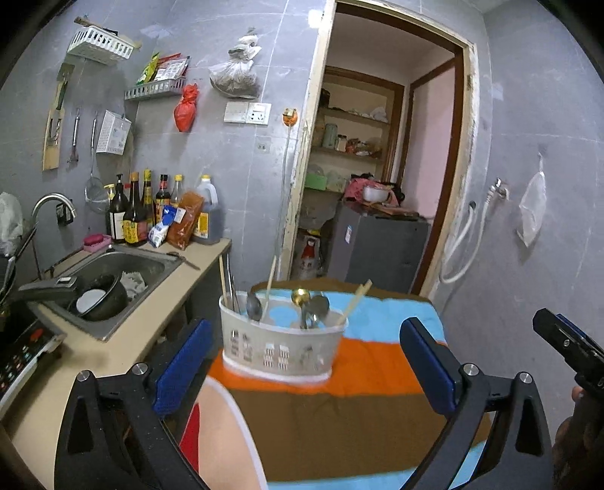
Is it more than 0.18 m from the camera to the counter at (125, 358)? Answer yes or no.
yes

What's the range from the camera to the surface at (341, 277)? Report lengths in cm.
Approximately 144.3 cm.

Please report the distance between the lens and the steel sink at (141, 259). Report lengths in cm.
That's 65.1 cm.

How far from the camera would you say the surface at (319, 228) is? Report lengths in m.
Roughly 2.092 m.

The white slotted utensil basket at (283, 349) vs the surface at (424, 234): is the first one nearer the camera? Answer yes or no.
yes

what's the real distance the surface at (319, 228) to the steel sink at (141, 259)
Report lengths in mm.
Estimated: 1621 mm.

